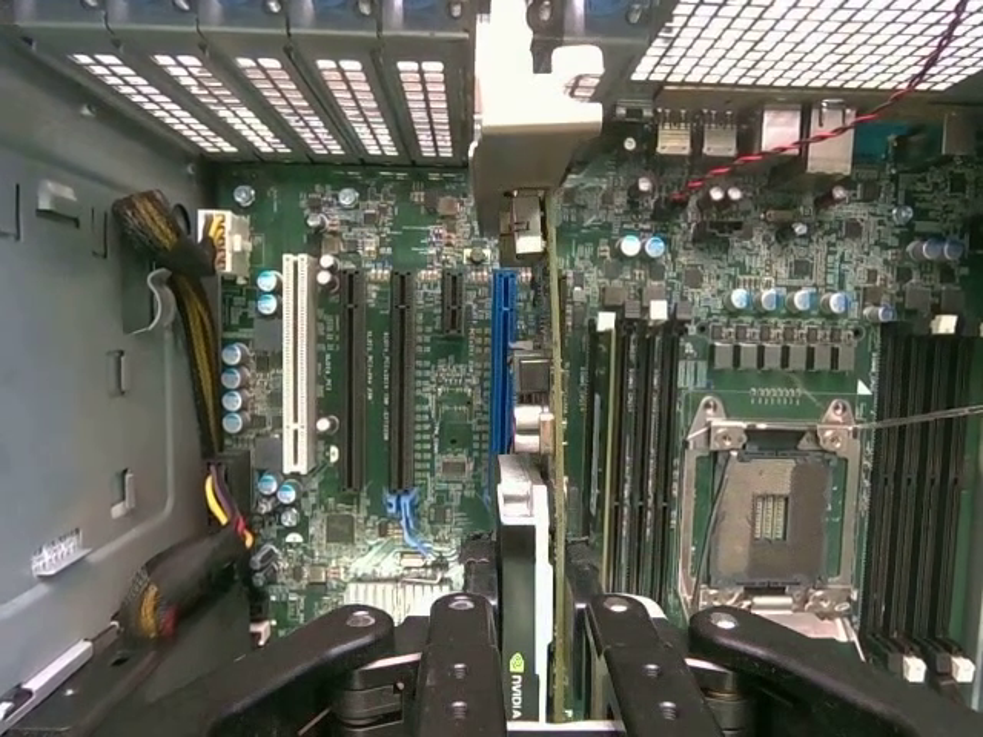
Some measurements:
Input: To tow the CPU socket toward the nearer side edge of the picture, do you pull it left?
Output: No
Input: Pushing the gpu in a straight line until it touches the CPU socket: which way does the gpu travel in the camera's view, left or right?
Output: Right
Input: With +z pointing forward from the camera, does the gpu have the lesser z coordinate compared with the CPU socket?
Output: Yes
Input: Is `depth(the gpu) - depth(the CPU socket)` positive or negative?
Output: Negative
